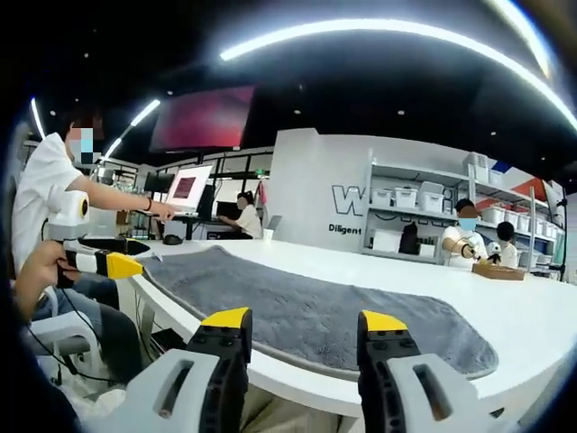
**i need the depth for the laptop at pixel (185,189)
[m] Digits only.**
0.82

**i need the depth for point (167,177)
[m] Digits only.**
2.60

**i need the depth for the towel at pixel (315,311)
[m] Digits only.**
0.29

**i need the depth for point (381,215)
[m] Digits only.**
2.75

**i need the depth for point (410,204)
[m] Digits only.**
2.04

